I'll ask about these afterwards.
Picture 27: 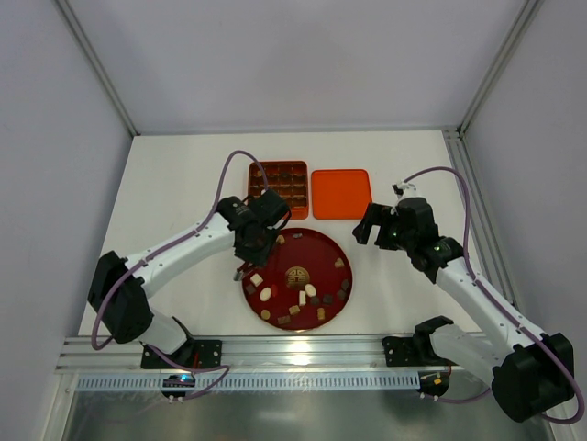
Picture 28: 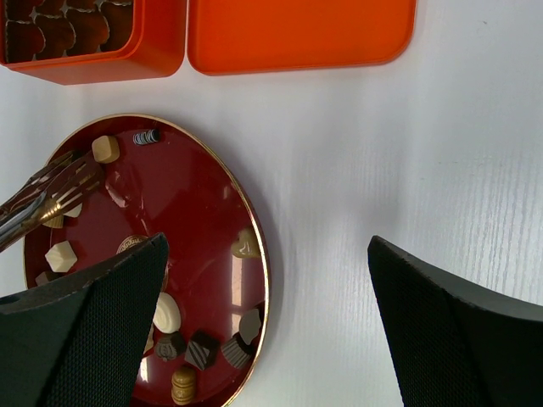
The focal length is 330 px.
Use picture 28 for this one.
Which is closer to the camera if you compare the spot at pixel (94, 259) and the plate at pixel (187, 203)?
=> The plate at pixel (187, 203)
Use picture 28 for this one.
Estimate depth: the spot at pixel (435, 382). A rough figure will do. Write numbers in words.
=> Three inches
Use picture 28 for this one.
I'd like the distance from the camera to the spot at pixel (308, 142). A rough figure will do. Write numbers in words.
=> Ten inches
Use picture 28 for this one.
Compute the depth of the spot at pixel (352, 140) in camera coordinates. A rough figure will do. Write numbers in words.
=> Ten inches
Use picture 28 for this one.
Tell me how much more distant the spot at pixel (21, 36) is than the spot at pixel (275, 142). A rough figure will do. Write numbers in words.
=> Two inches
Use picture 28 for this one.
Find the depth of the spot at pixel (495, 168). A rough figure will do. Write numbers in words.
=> Nine inches
